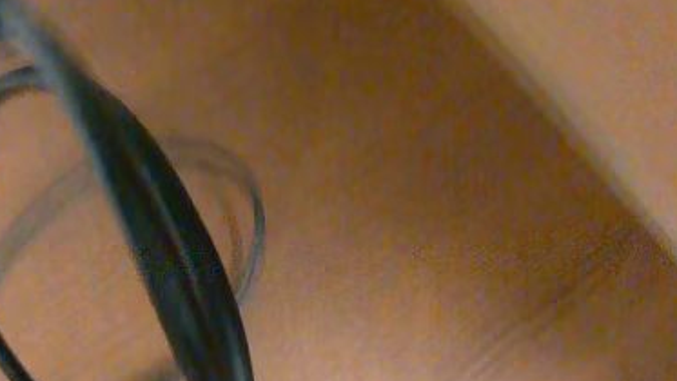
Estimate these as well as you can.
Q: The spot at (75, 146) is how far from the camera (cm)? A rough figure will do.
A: 36 cm
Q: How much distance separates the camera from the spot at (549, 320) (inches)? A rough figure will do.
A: 15 in
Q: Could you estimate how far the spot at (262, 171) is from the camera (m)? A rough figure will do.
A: 0.37 m
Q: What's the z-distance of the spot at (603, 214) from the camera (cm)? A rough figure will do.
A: 40 cm
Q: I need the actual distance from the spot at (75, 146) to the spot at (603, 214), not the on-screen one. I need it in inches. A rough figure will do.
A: 13 in
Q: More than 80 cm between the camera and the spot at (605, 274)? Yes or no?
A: No
